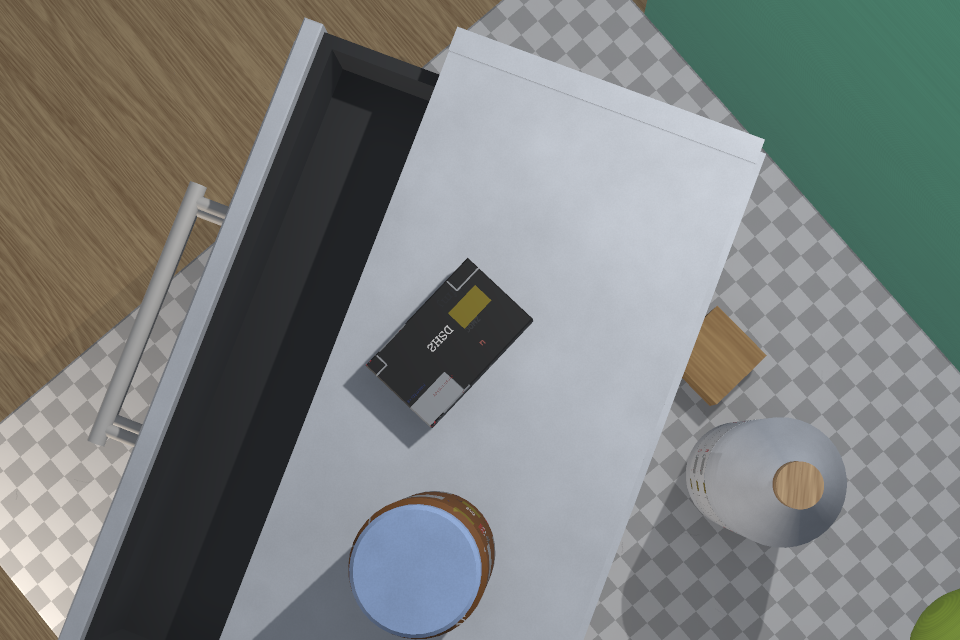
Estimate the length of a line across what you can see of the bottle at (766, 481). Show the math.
True span ≈ 8.5 cm
Edge pixels: (766, 418), (766, 545)
Span in the image = 545 - 418 = 127 px
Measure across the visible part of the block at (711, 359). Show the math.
True span ≈ 6.0 cm
Edge pixels: (688, 383), (741, 330)
Span in the image = √((741 - 688)² + (383 - 330)²) = 75 px
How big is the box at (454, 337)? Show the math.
True span ≈ 8.2 cm
Edge pixels: (399, 396), (500, 289)
Span in the image = √((500 - 399)² + (396 - 289)²) = 147 px
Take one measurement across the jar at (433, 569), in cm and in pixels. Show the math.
True span ≈ 6.5 cm
Edge pixels: (359, 532), (482, 593)
Span in the image = √((482 - 359)² + (593 - 532)²) = 137 px
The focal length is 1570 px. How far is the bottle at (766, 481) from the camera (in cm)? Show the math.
Depth = focal length × true span / span in the image = 1570 × 8.5 / 127 = 105.1 cm
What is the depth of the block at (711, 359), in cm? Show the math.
Depth = focal length × true span / span in the image = 1570 × 6.0 / 75 = 125.6 cm
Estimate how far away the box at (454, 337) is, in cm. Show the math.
Depth = focal length × true span / span in the image = 1570 × 8.2 / 147 = 87.6 cm
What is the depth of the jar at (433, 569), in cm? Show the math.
Depth = focal length × true span / span in the image = 1570 × 6.5 / 137 = 74.5 cm
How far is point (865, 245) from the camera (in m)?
1.815
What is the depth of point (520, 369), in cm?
88.7
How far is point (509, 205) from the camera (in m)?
0.895
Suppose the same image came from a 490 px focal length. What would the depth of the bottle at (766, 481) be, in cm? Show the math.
Depth = focal length × true span / span in the image = 490 × 8.5 / 127 = 32.8 cm
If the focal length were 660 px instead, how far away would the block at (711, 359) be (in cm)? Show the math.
Depth = focal length × true span / span in the image = 660 × 6.0 / 75 = 52.8 cm
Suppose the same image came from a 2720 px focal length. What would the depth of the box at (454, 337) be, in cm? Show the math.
Depth = focal length × true span / span in the image = 2720 × 8.2 / 147 = 151.7 cm
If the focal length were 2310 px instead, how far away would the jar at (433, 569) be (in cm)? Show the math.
Depth = focal length × true span / span in the image = 2310 × 6.5 / 137 = 109.6 cm
